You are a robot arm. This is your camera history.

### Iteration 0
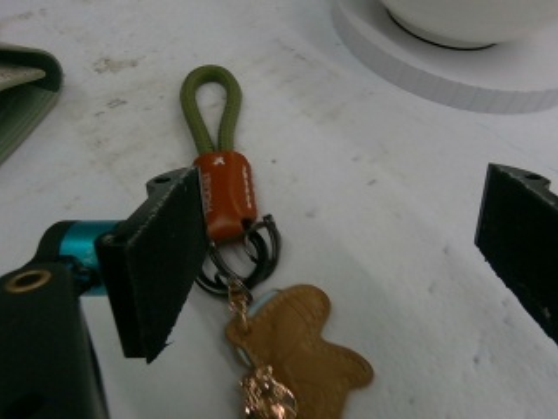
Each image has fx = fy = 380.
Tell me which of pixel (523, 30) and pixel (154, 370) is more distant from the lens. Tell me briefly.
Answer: pixel (523, 30)
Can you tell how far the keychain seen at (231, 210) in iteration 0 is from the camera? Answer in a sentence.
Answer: The keychain seen at (231, 210) in iteration 0 sits about 13.9 centimeters away.
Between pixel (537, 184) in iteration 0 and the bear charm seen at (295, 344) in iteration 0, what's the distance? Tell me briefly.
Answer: ~8.3 centimeters

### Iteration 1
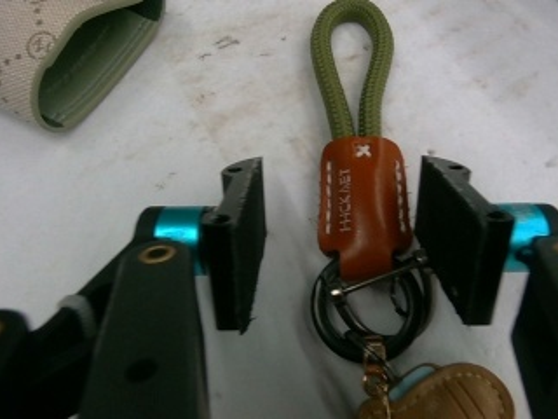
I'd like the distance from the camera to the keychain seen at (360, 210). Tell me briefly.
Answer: 9.5 centimeters, roughly.

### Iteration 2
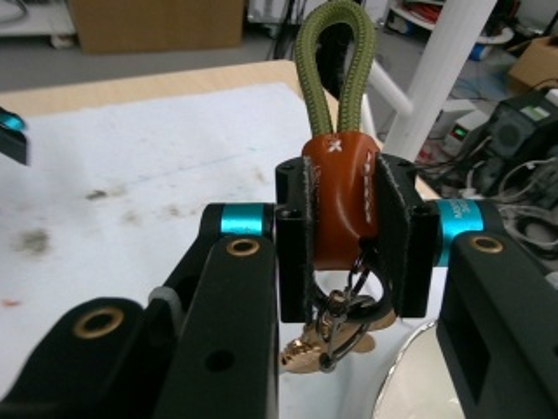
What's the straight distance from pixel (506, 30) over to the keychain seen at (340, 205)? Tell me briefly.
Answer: ~323.1 centimeters
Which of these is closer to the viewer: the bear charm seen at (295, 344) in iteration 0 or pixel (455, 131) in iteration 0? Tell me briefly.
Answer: I'd say the bear charm seen at (295, 344) in iteration 0.

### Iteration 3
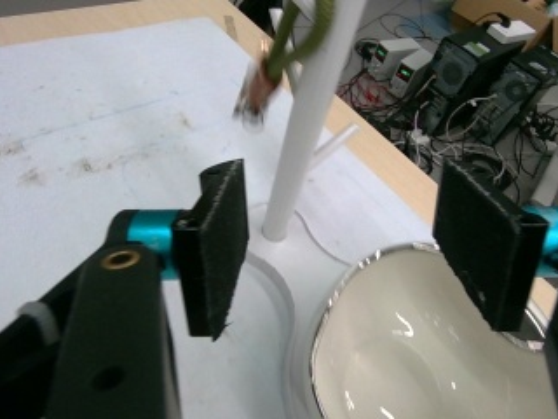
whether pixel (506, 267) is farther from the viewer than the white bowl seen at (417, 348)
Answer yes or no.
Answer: no

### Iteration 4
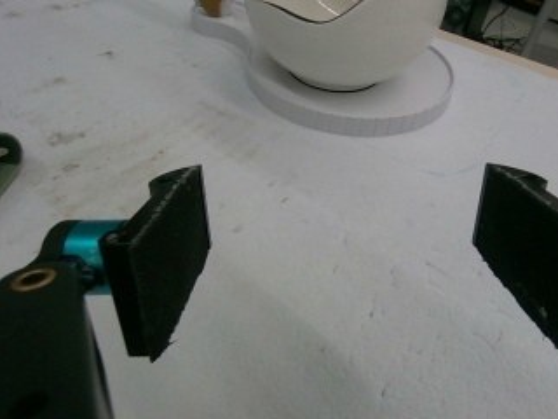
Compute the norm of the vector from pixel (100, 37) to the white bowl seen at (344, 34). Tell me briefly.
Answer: Close to 24.5 centimeters.
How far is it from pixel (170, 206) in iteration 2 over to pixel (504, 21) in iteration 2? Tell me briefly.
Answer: Approximately 315.7 centimeters.
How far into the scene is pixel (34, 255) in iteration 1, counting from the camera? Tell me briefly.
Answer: Roughly 11.0 centimeters from the viewpoint.
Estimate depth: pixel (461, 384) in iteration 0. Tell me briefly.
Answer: Roughly 11.8 centimeters from the viewpoint.
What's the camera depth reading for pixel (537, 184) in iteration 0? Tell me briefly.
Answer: I'd say 8.8 centimeters.
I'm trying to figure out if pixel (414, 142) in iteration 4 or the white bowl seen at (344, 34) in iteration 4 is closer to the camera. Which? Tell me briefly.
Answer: Looks like the white bowl seen at (344, 34) in iteration 4.
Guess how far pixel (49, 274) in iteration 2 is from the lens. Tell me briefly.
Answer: I'd estimate 30.9 centimeters.
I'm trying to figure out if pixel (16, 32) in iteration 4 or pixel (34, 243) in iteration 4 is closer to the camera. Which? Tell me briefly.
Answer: Pretty sure it's pixel (34, 243) in iteration 4.
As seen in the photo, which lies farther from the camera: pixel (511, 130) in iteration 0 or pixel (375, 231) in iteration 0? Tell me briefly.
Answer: I'd go with pixel (511, 130) in iteration 0.
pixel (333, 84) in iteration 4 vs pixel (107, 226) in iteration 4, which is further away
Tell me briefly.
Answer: I think pixel (333, 84) in iteration 4.
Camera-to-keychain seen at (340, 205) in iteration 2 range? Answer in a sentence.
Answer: The keychain seen at (340, 205) in iteration 2 sits about 9.6 centimeters away.
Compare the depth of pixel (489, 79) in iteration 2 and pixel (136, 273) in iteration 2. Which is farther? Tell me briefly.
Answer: Pixel (489, 79) in iteration 2.
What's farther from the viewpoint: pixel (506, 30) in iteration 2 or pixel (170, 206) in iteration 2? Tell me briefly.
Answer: Pixel (506, 30) in iteration 2 is further away.
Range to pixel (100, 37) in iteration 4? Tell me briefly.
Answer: That's 35.0 centimeters.
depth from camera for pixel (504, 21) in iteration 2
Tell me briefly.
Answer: Roughly 261.4 centimeters from the viewpoint.
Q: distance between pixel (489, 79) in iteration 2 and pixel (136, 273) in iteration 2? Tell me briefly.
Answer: Approximately 266.9 centimeters.
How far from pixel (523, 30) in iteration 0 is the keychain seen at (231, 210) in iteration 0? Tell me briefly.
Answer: Estimated: 17.0 centimeters.
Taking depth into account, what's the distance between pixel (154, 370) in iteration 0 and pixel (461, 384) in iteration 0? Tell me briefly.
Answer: About 9.8 centimeters, straight-line.
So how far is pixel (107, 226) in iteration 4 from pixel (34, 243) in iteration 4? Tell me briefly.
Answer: Around 13.5 centimeters, point to point.
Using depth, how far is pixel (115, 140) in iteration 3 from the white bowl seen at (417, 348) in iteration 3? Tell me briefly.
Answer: Best guess: 30.2 centimeters.
